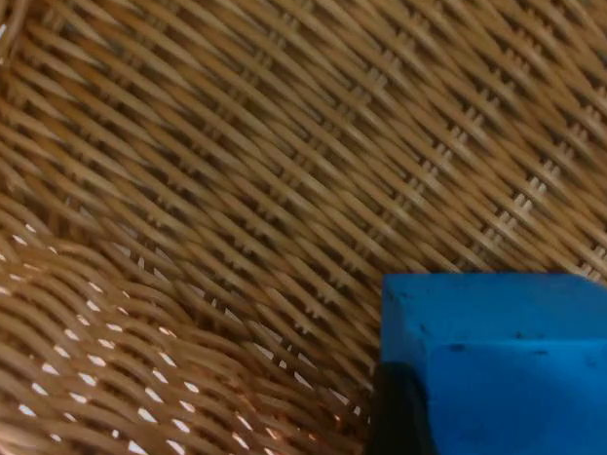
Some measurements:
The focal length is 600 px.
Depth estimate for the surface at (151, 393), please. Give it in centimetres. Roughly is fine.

14

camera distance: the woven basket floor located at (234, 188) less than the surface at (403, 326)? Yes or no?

no

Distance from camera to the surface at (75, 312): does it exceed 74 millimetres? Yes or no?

yes

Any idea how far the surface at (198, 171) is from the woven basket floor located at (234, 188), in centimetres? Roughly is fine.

1

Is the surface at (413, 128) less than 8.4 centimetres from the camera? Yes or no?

no

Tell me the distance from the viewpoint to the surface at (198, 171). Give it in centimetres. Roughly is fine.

16

